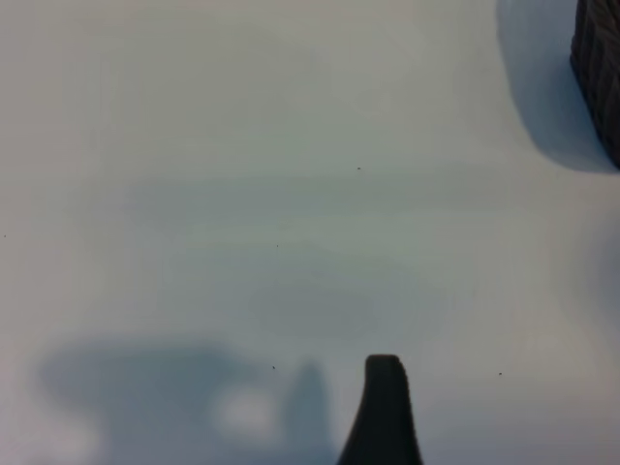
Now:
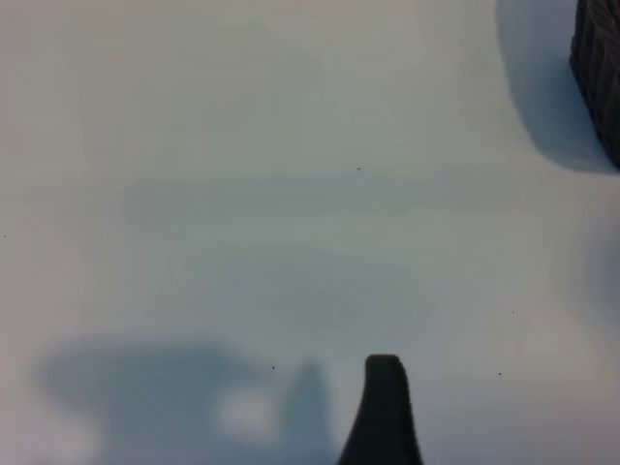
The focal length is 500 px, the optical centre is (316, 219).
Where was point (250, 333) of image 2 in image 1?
[250, 334]
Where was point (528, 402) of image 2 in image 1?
[528, 402]
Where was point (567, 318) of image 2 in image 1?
[567, 318]
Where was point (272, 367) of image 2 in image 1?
[272, 368]
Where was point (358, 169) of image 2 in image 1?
[358, 169]
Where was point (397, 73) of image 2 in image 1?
[397, 72]
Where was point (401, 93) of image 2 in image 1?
[401, 93]
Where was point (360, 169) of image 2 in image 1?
[360, 169]
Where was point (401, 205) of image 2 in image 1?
[401, 206]
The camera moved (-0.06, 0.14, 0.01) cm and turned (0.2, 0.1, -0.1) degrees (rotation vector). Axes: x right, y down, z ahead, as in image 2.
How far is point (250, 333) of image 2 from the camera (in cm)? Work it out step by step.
Match in image 1: (250, 334)
Lens distortion: small
Without the rotation = (250, 334) rotated by (-0.2, -0.1, 0.1) degrees = (249, 336)
Shift in y = 336 - 333 = 3 px, too small to triangulate
Estimated depth ≈ 26.9 cm
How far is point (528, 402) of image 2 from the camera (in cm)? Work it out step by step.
Match in image 1: (528, 402)
Lens distortion: small
Without the rotation = (528, 402) rotated by (-0.2, -0.1, 0.1) degrees = (527, 404)
Shift in y = 404 - 402 = 2 px, too small to triangulate
Estimated depth ≈ 25.7 cm
